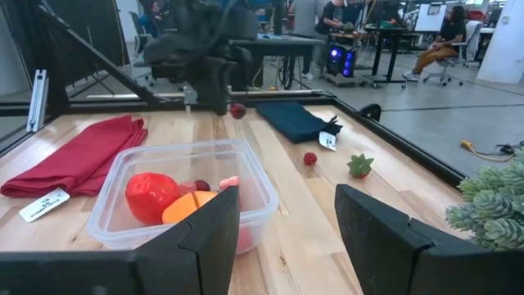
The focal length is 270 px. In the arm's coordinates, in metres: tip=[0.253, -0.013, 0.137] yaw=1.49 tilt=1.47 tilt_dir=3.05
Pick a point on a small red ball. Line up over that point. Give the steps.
Small red ball: pixel (309, 156)
Where the gripper would land: below the picture
Offset right in the picture ≈ 0.082 m
Offset up in the picture ≈ 0.320 m
Picture right, in the arm's axes = (cos(yaw), sin(yaw)) = (cos(1.49), sin(1.49)) = (0.081, 0.997)
Picture up, in the arm's axes = (-sin(yaw), cos(yaw)) = (-0.997, 0.081)
Move = offset right * picture right + offset up * picture up = 0.082 * (0.081, 0.997) + 0.320 * (-0.997, 0.081) = (-0.312, 0.108) m
Goal = tip + move = (0.253, -0.013) + (-0.312, 0.108) = (-0.059, 0.095) m
Distance to move = sqrt((-0.312)^2 + 0.108^2) = 0.330 m
Lined up already (within 0.02 m)? 0.330 >= 0.02, so no
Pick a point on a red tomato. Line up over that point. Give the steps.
Red tomato: pixel (151, 189)
Where the gripper would land: below the picture
Offset right in the picture ≈ -0.126 m
Offset up in the picture ≈ 0.155 m
Picture right, in the arm's axes = (cos(yaw), sin(yaw)) = (cos(1.49), sin(1.49)) = (0.081, 0.997)
Picture up, in the arm's axes = (-sin(yaw), cos(yaw)) = (-0.997, 0.081)
Move = offset right * picture right + offset up * picture up = -0.126 * (0.081, 0.997) + 0.155 * (-0.997, 0.081) = (-0.165, -0.113) m
Goal = tip + move = (0.253, -0.013) + (-0.165, -0.113) = (0.088, -0.126) m
Distance to move = sqrt((-0.165)^2 + (-0.113)^2) = 0.200 m
Lined up already (within 0.02 m)? 0.200 >= 0.02, so no
